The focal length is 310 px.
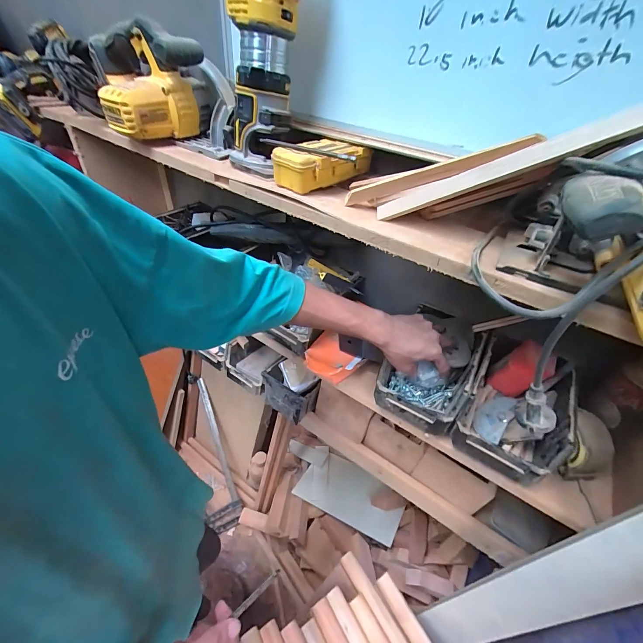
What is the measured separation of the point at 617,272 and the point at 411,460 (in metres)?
0.546

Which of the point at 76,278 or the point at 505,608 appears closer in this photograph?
the point at 76,278

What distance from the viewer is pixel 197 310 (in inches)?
13.24

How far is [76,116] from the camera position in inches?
25.91

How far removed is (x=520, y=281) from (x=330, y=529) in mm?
1121

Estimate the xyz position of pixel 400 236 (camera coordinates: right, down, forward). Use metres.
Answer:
(0.099, -0.106, 0.386)

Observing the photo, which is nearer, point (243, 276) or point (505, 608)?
point (243, 276)

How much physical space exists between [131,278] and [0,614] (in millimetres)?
241

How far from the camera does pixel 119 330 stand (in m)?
0.286

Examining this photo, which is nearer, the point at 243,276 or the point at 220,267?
the point at 220,267

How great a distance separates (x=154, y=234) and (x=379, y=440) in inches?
24.26

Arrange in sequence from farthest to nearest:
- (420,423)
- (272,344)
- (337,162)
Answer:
(272,344)
(420,423)
(337,162)

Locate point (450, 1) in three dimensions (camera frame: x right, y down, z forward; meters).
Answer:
(0.149, -0.370, 0.358)

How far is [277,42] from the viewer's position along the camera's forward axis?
1.474ft

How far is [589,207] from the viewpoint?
228 millimetres

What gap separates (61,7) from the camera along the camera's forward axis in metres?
0.756

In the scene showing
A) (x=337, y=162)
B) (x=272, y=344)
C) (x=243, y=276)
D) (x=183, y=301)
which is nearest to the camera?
(x=183, y=301)

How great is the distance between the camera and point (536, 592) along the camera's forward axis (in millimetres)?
461

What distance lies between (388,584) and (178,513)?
52.9 centimetres

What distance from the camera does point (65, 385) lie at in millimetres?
233

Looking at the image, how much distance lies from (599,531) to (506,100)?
1.837 feet

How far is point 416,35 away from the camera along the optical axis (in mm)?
368

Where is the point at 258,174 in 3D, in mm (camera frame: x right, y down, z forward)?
(-98, -229, 483)
